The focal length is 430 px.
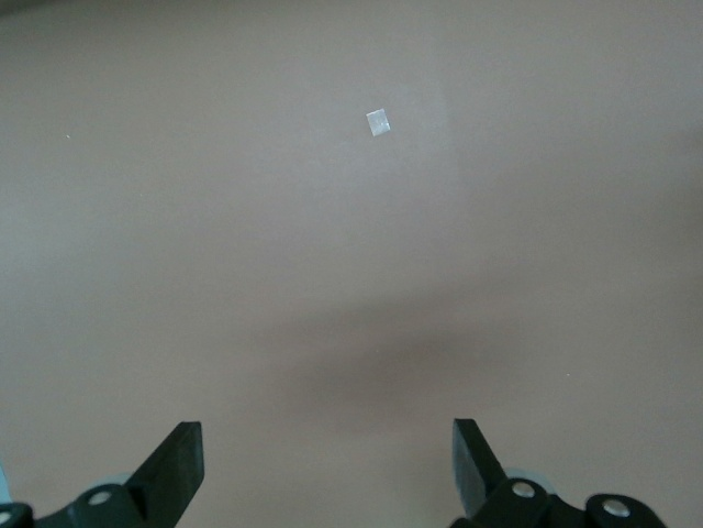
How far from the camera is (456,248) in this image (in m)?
0.578

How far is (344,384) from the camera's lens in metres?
0.613

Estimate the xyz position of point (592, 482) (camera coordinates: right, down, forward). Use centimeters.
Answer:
(35.0, 31.4, 62.1)

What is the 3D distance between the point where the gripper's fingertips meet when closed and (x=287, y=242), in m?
0.441

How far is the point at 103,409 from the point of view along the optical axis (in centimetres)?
63.3

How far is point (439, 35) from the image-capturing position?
1.769 feet

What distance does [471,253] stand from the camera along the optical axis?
57.9 centimetres

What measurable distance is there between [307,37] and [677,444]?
765 millimetres

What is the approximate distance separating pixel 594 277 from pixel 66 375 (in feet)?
2.533

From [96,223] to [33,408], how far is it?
0.997ft

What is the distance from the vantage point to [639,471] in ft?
2.023

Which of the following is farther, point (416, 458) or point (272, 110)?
point (416, 458)

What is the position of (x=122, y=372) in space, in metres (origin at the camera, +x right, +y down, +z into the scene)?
(-0.343, 0.153, 0.623)

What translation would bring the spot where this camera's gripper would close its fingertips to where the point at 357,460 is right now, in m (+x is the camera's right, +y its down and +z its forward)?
(0.014, 0.222, 0.465)

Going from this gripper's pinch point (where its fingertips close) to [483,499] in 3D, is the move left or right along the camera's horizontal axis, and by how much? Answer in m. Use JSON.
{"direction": "right", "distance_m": 0.045}

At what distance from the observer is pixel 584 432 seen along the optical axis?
61.1 centimetres

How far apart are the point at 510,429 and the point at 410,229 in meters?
0.325

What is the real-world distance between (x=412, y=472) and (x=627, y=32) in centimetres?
65.9

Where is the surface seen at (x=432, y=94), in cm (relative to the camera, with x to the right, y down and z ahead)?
(10.0, -22.6, 55.0)

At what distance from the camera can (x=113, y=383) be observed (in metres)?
0.626

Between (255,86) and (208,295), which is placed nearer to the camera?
(255,86)

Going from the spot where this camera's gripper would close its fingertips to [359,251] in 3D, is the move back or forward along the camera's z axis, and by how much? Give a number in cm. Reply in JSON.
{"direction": "forward", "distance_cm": 41.9}

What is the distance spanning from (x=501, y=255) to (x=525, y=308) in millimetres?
82

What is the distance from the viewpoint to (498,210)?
56.9cm
